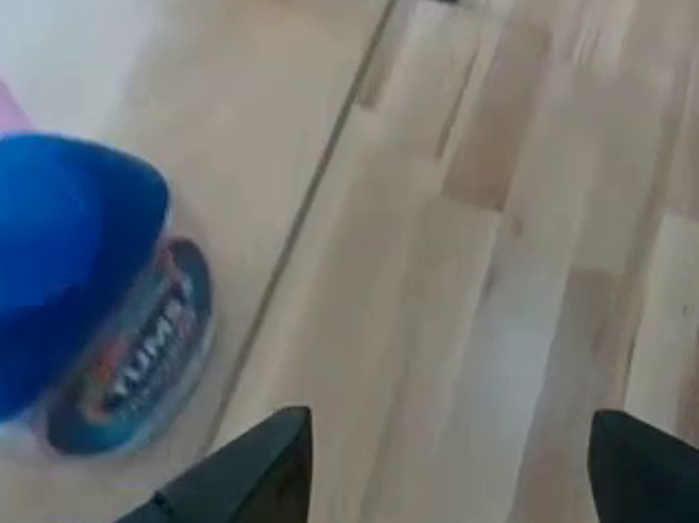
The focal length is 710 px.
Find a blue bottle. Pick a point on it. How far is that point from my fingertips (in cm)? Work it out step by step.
Where the fingertips would meet: pixel (466, 444), depth ≈ 11.0 cm
Blue bottle: pixel (51, 299), depth ≈ 13.8 cm
Forward = object depth - fingertip depth = 13.8 - 11.0 = 2.8 cm
Right of the fingertips ≈ -7.8 cm
Down from the fingertips ≈ -2.3 cm
Distance = sqrt(forward^2 + right^2 + down^2) = sqrt(2.8^2 + (-7.8)^2 + (-2.3)^2) = 8.6 cm
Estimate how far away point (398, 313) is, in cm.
38.9
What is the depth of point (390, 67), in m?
0.447
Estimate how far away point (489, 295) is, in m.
0.394
